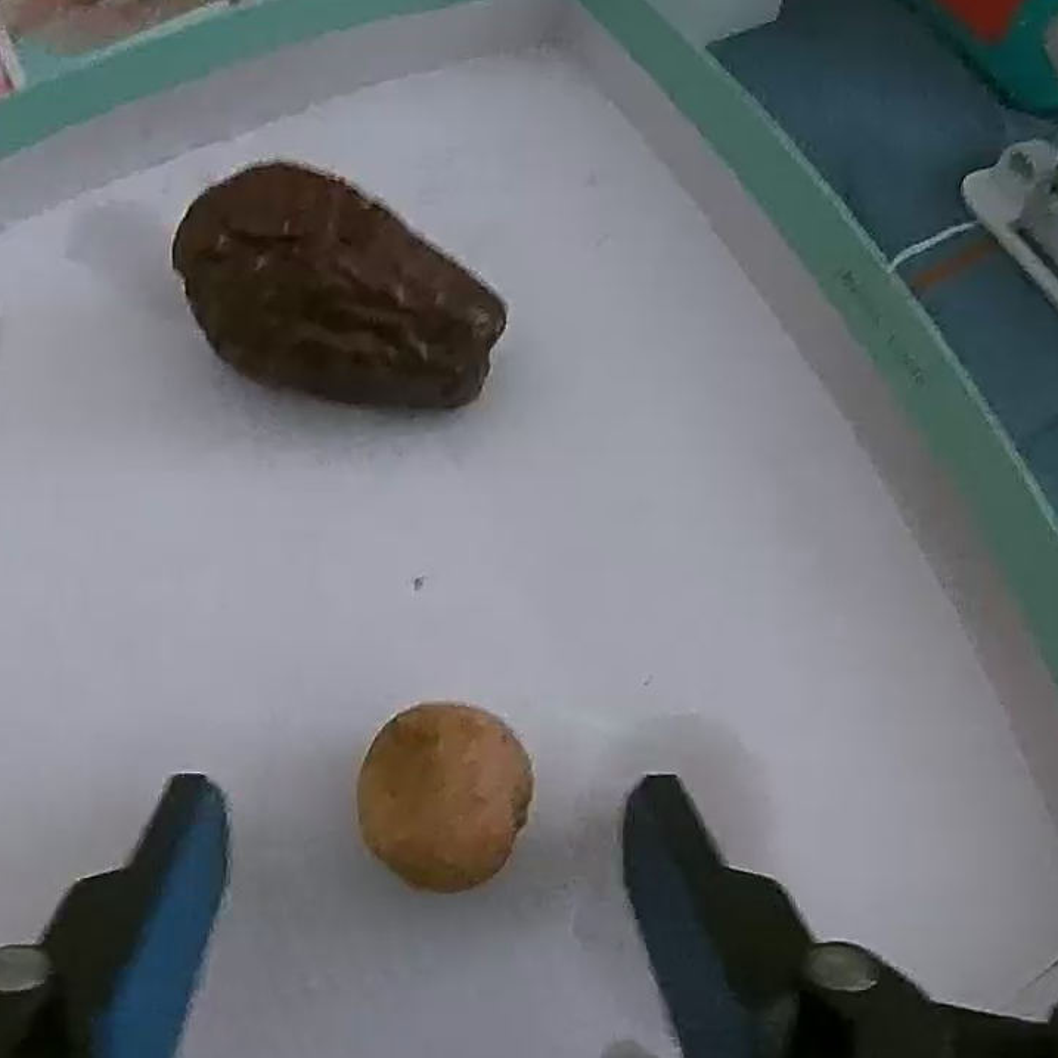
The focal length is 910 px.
<question>Estimate the round tan fruit at column 446, row 799's real width, not how big it looks in the image. No need to be exact. Reply in plain English.</question>
<answer>The round tan fruit at column 446, row 799 measures 2 cm across.</answer>
<question>Please report the distance between the lens and the round tan fruit at column 446, row 799. No need to be exact. Reply in plain English.</question>
<answer>The z-distance from the camera to the round tan fruit at column 446, row 799 is 11 cm.</answer>
<question>How far off is the wrinkled dark brown avocado-shaped fruit at column 340, row 312 from whoever took this picture? No need to be exact. Reply in plain English.</question>
<answer>Along the camera's viewing axis, the wrinkled dark brown avocado-shaped fruit at column 340, row 312 is 13 cm out.</answer>
<question>How far are the round tan fruit at column 446, row 799 and the wrinkled dark brown avocado-shaped fruit at column 340, row 312 from each other? No need to be exact. Reply in plain English.</question>
<answer>The distance separating the round tan fruit at column 446, row 799 and the wrinkled dark brown avocado-shaped fruit at column 340, row 312 is roughly 7 cm.</answer>
